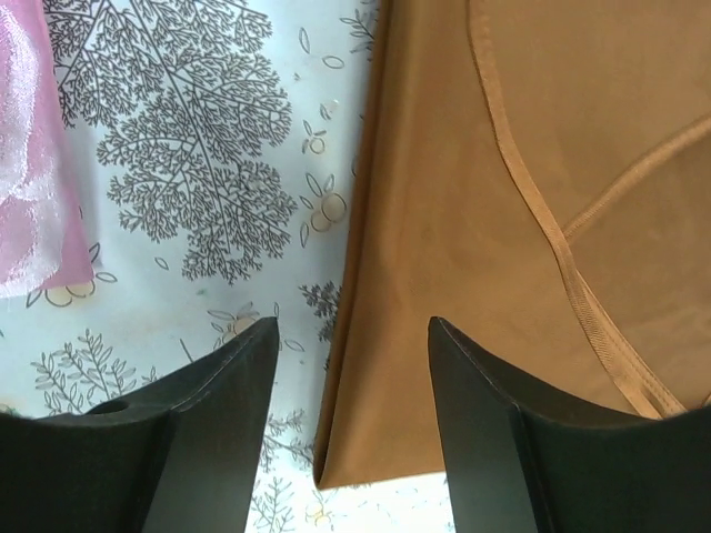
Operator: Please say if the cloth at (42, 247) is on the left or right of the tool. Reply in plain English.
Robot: Left, no doubt.
